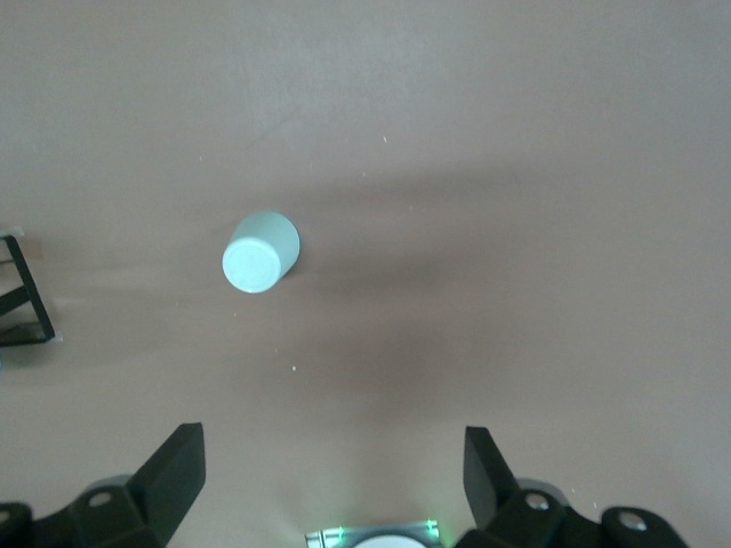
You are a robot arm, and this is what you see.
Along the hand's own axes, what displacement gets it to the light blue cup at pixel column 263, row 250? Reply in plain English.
In the end effector's own frame, reaching the light blue cup at pixel column 263, row 250 takes a move of 8.6 cm to the left, 5.4 cm up and 26.2 cm forward.
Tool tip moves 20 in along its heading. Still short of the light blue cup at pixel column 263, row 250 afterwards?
No.
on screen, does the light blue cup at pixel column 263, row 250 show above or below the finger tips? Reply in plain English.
The light blue cup at pixel column 263, row 250 appears above the finger tips in the image.
